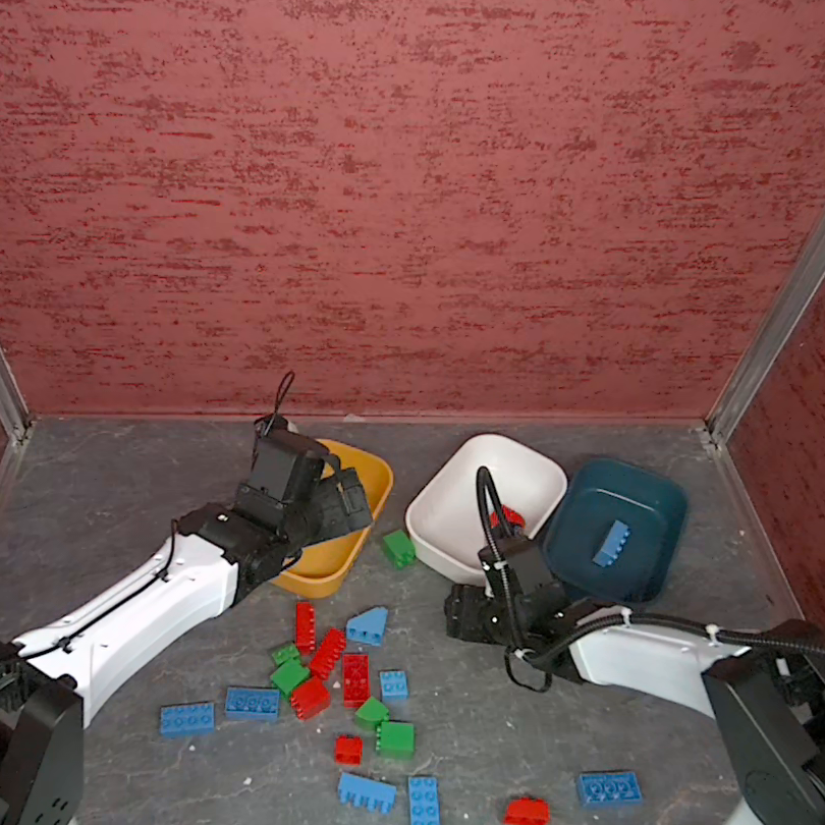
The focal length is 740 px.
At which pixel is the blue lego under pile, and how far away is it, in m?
(244, 703), 0.912 m
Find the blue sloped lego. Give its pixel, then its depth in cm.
(370, 627), 97.0 cm
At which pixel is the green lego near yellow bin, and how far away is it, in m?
(398, 547), 1.051 m
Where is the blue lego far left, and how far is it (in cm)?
(176, 719), 90.1 cm
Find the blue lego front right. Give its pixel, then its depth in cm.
(597, 789), 84.4 cm
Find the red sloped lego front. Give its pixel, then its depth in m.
(533, 813), 0.837 m
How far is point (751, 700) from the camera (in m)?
0.486
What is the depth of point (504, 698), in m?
0.936
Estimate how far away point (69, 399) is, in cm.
125.8
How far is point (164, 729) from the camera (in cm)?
89.2
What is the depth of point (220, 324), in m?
1.117
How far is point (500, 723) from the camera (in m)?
0.918
